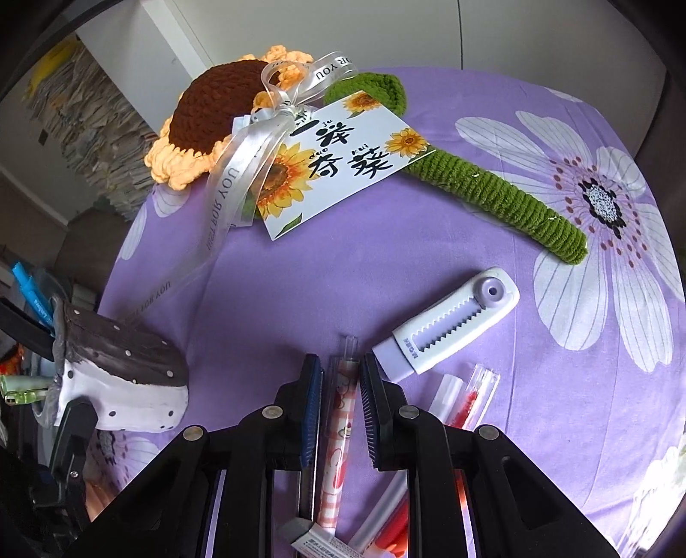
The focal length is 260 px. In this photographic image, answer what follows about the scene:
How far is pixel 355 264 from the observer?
150 mm

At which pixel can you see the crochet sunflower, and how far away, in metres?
(214,115), 0.172 metres

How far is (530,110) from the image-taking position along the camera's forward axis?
0.551ft

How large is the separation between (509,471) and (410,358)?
67 millimetres

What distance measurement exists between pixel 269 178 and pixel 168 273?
0.121 m

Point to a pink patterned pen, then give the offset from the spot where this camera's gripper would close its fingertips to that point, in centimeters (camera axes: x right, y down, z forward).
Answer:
[340,412], offset (-0.1, 1.9, -1.3)

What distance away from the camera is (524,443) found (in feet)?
0.304

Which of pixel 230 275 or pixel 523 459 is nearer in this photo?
pixel 523 459

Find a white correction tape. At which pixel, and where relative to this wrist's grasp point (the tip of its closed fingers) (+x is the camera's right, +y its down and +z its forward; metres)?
(446, 326), offset (0.047, -0.022, -0.016)

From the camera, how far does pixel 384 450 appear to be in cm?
6.6

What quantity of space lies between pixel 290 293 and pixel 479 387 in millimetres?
114

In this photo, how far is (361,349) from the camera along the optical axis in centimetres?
13.2

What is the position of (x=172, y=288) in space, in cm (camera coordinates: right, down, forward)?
(-13.5, -0.4, 18.2)

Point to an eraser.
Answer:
(325, 543)

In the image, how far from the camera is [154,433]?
0.138m

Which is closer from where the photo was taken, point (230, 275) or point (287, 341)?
point (287, 341)

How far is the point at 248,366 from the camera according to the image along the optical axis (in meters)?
0.142

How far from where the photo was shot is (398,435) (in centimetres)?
7.2

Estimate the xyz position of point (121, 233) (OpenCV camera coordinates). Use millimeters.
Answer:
(-1381, -376, 1208)

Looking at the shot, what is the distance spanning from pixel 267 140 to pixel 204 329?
127 millimetres

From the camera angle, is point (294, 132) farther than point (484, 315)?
Yes
